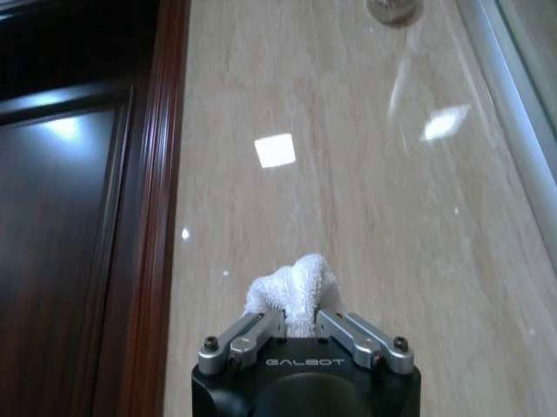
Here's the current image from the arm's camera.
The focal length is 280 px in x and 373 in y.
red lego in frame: N
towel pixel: (291, 287)
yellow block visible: N
